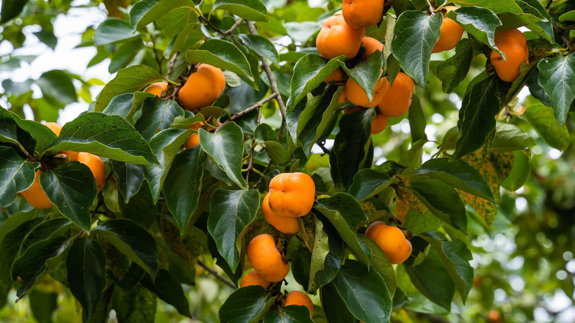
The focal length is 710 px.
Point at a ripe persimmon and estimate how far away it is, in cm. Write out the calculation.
Pixel: (511, 53)
Endpoints: (505, 81), (514, 29)
Size in the image = √((514 − 505)² + (81 − 29)²) = 53 px
Physical size ≈ 6.6 cm
Distance from the camera = focal length × physical size ÷ size in the image = 710 × 6.6 ÷ 53 = 88.4 cm
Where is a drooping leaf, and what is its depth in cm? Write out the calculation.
Pixel: (105, 138)
Endpoints: (61, 129), (157, 159)
Size in the image = √((157 − 61)² + (159 − 129)²) = 101 px
Physical size ≈ 11.7 cm
Distance from the camera = focal length × physical size ÷ size in the image = 710 × 11.7 ÷ 101 = 82.2 cm
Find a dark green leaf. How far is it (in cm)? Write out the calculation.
Pixel: (231, 220)
Endpoints: (231, 271), (236, 190)
Size in the image = √((236 − 231)² + (271 − 190)²) = 81 px
Physical size ≈ 9.8 cm
Distance from the camera = focal length × physical size ÷ size in the image = 710 × 9.8 ÷ 81 = 85.9 cm
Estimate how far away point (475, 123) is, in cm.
91.3
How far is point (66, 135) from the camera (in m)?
0.838
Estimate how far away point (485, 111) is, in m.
0.910
